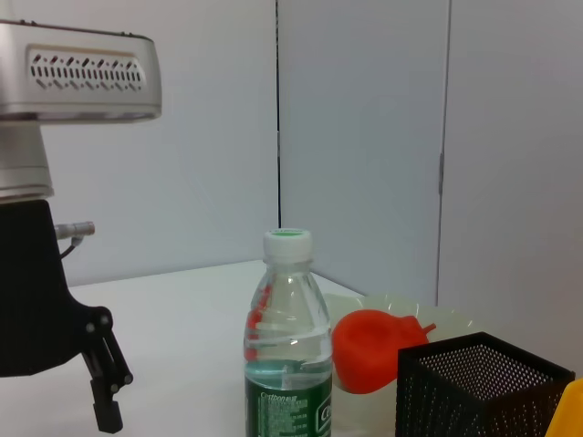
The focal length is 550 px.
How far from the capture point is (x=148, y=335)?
656 millimetres

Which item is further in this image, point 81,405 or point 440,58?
point 440,58

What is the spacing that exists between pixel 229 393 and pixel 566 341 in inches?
12.52

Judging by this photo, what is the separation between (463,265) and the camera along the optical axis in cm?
62.2

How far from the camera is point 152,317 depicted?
0.711 meters

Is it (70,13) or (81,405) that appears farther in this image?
(70,13)

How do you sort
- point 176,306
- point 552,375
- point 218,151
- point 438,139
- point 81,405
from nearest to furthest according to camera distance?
1. point 552,375
2. point 81,405
3. point 438,139
4. point 176,306
5. point 218,151

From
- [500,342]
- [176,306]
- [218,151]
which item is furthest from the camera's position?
[218,151]

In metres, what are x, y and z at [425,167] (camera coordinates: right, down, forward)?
(0.160, -0.061, 0.658)

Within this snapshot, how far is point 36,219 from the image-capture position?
32.9 centimetres

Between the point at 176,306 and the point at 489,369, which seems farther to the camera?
the point at 176,306

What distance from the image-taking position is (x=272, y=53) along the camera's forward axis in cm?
93.6

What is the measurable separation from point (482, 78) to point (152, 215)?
1.808 feet

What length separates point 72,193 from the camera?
0.838 m

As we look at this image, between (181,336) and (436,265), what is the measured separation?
1.031 ft

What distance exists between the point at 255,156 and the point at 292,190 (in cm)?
8.8

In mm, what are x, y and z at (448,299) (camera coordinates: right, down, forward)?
(184, 95, 649)

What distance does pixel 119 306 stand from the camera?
29.87 inches

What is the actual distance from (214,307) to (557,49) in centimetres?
50.3

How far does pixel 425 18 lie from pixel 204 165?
0.437 m

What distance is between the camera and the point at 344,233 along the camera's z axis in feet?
2.707

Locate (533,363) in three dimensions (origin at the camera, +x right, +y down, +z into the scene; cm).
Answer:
(14.7, 8.8, 33.6)

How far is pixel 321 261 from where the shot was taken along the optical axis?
893mm
